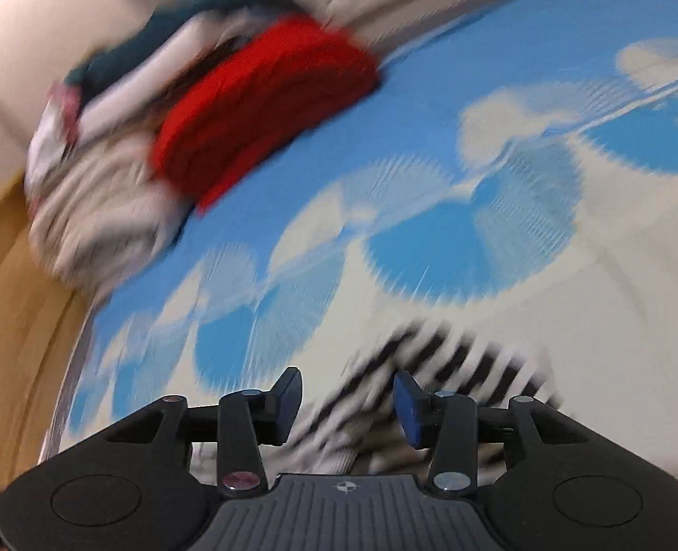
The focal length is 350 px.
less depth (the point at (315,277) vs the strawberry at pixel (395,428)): Not found
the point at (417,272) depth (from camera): 0.343 metres
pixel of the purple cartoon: Not visible
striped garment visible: Yes
